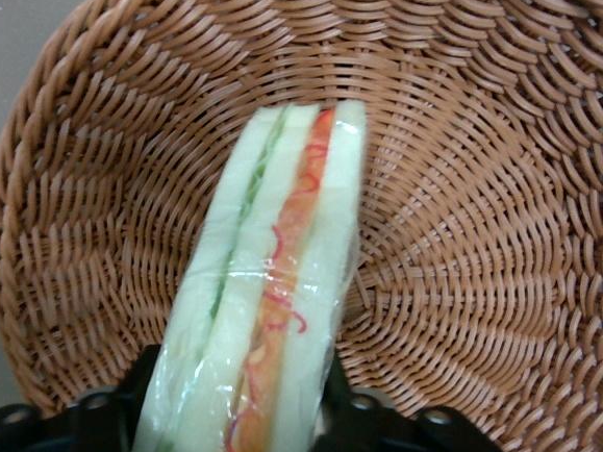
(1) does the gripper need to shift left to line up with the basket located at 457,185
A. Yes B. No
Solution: B. No
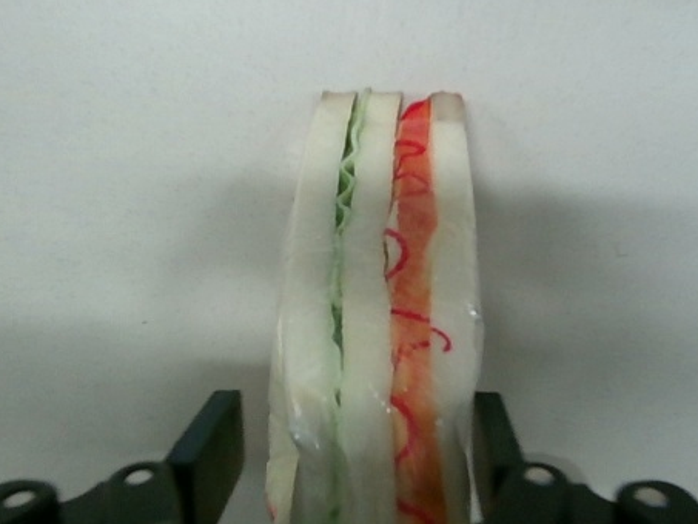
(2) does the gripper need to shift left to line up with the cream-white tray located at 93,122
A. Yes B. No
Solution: A. Yes
